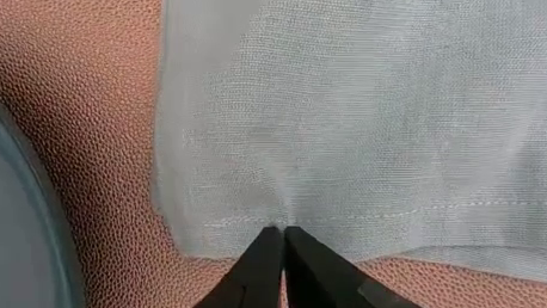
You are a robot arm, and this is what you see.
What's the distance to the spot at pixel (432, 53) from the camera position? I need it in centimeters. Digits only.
12.1
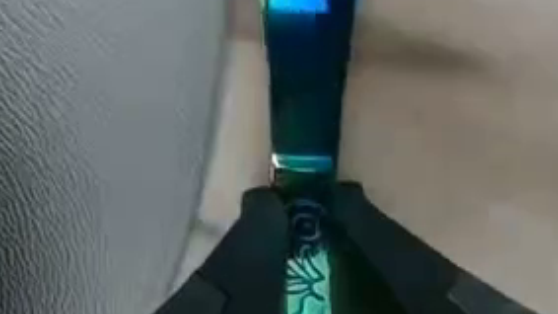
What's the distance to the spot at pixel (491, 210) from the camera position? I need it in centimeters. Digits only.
9.8
